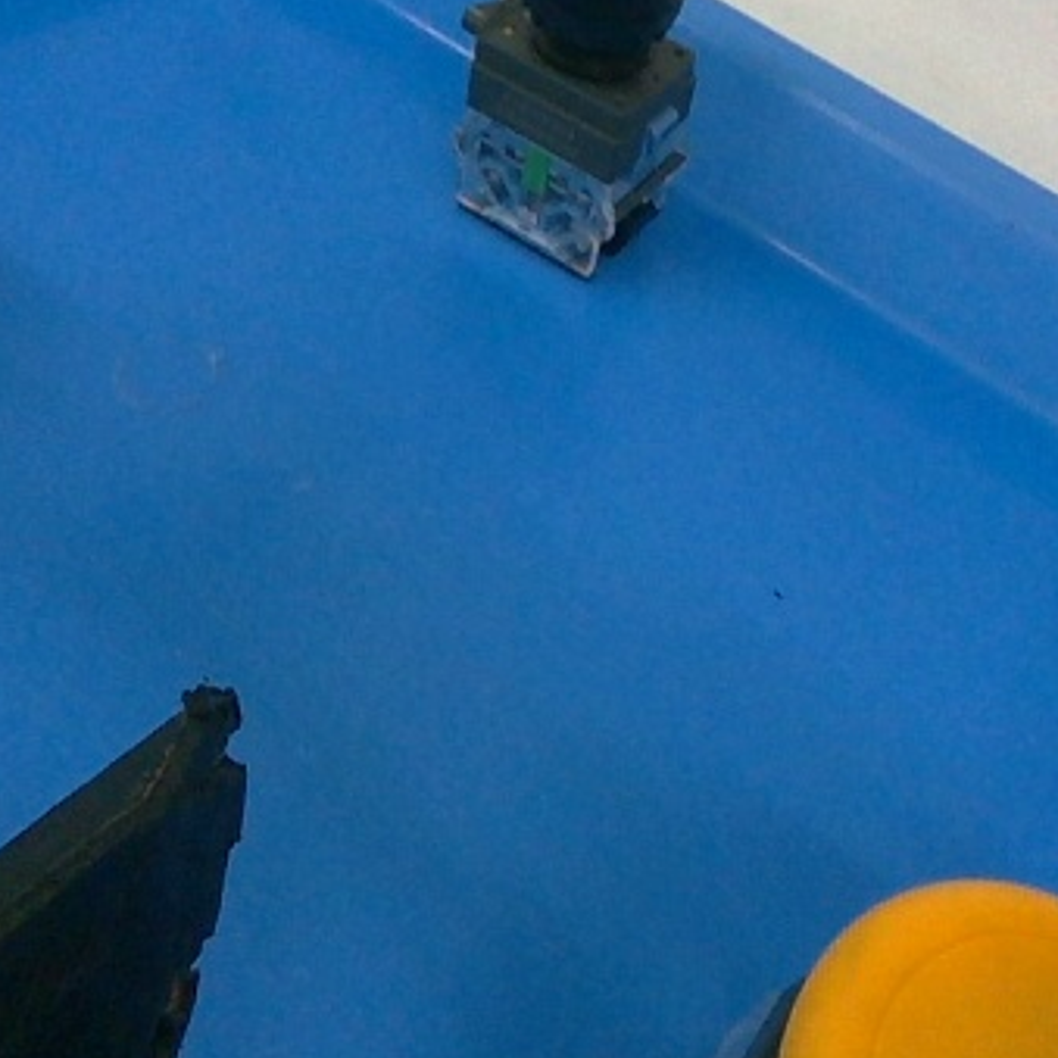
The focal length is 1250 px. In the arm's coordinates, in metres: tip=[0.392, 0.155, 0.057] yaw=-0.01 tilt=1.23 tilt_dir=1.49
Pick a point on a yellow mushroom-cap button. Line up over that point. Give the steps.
Yellow mushroom-cap button: pixel (1012, 1053)
Spot straight below the gripper: (600, 1007)
Error right in the image ≈ 0.019 m
Error up in the image ≈ -0.022 m
Image right, in the arm's axes = (cos(yaw), sin(yaw)) = (cos(-0.01), sin(-0.01)) = (1.000, -0.010)
Image up, in the arm's axes = (-sin(yaw), cos(yaw)) = (0.010, 1.000)
Move = error right · image right + error up · image up = 0.019 · (1.000, -0.010) + (-0.022) · (0.010, 1.000) = (0.019, -0.022) m
Target = tip + move = (0.392, 0.155) + (0.019, -0.022) = (0.411, 0.133) m
Length of the move = √(0.019² + (-0.022)²) = 0.029 m
Lined up before the move (within 0.02 m)? 0.029 ≥ 0.02, so no
